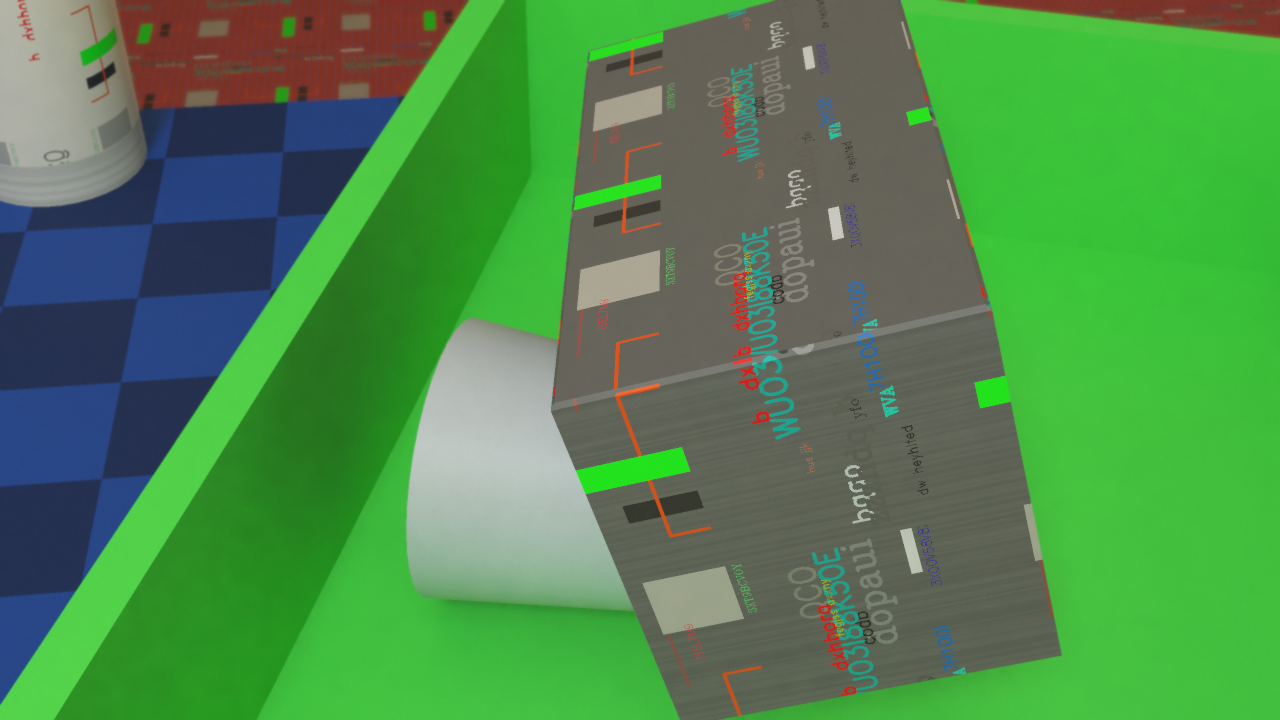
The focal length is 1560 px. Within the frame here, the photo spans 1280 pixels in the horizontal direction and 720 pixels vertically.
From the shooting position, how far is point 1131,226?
1.556 ft

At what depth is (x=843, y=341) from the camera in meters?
0.231

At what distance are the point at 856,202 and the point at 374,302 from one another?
0.154 meters

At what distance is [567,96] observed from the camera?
0.489m

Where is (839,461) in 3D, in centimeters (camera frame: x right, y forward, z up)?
(3.1, 24.4, -1.6)

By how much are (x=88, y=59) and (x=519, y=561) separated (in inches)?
9.61

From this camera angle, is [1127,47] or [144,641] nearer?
[144,641]

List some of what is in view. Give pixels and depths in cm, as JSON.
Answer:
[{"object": "box", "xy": [790, 367], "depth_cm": 23.3}]

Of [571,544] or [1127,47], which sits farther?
[1127,47]

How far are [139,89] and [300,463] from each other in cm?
212.7

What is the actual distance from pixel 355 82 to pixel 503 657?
2.085 meters

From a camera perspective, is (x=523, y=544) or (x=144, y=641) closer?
(x=144, y=641)

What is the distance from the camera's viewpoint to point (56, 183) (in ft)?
1.616

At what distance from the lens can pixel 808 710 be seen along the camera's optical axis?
1.132ft

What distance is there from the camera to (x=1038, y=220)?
18.90 inches

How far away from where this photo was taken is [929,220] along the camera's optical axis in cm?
24.9

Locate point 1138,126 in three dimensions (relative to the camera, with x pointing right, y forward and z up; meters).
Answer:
(0.145, 0.453, 0.068)

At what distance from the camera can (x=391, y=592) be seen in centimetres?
37.0
